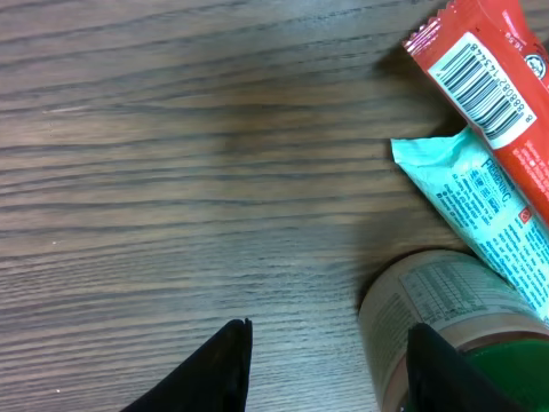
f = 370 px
<question>If a background remover erased everything farther away than the nearer of the teal packet at x=490, y=218 and the green lid, would the teal packet at x=490, y=218 be erased?
A: no
B: yes</question>
<answer>B</answer>
<question>If someone blew on the green lid from the side facing away from the middle of the photo, which way would it drift in the image, right or left?
A: left
B: right</question>
<answer>A</answer>
<question>If air were blown at the red wrapper from the outside inward toward the photo's middle, which way would the red wrapper be pushed, left or right?
A: left
B: right</question>
<answer>A</answer>
<question>Would it be wrong to say the gripper is to the right of the red wrapper in the wrist camera image?
A: no
B: yes</question>
<answer>B</answer>
